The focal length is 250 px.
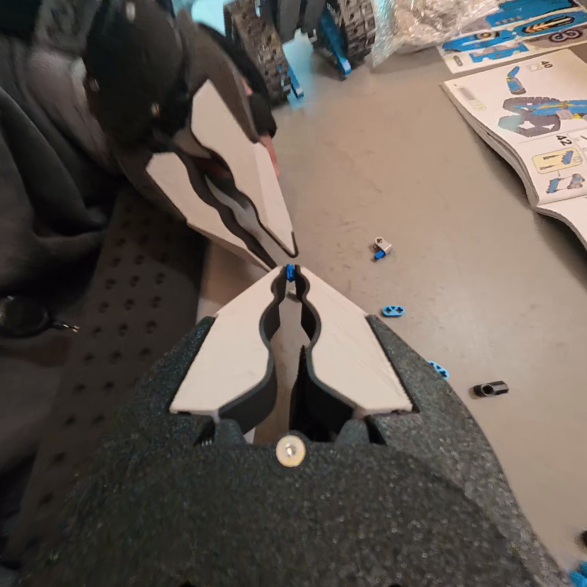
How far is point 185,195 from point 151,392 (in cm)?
12.6

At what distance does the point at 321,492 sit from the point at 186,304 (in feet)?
0.605

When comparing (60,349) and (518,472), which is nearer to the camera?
(518,472)

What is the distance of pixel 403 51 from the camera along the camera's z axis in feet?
0.997

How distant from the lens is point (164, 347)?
0.183m

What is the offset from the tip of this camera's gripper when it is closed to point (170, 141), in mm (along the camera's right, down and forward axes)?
(-78, -82, 5)

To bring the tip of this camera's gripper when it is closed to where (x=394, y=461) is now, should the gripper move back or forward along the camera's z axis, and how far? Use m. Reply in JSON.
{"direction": "back", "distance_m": 0.102}

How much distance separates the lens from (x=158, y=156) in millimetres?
151

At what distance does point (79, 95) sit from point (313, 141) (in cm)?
22.4

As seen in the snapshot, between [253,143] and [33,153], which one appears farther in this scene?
[33,153]

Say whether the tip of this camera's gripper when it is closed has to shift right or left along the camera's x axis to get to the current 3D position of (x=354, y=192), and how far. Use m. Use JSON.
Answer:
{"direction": "right", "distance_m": 0.059}

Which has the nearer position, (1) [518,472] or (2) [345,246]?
(1) [518,472]

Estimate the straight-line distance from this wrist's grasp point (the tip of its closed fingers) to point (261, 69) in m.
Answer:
0.264

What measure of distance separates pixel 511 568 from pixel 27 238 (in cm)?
31.0

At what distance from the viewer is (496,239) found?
0.638 ft

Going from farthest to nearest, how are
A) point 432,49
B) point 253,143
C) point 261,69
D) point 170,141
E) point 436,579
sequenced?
point 432,49
point 261,69
point 170,141
point 253,143
point 436,579

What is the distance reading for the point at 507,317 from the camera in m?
0.170

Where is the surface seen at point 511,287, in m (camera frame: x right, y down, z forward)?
(0.157, -0.005, 0.178)

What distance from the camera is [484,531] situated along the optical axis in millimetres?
41

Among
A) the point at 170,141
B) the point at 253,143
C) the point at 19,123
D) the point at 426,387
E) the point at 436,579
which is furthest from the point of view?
the point at 19,123

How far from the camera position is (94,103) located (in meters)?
0.147

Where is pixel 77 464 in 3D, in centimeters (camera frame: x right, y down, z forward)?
(-13.8, 10.9, 15.7)

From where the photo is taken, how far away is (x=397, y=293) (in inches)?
7.50

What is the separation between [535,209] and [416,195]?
8.9cm

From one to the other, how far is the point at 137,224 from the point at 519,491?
1.114 ft

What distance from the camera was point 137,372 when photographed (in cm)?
17.6

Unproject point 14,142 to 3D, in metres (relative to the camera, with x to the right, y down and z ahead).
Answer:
(-0.233, -0.126, 0.206)
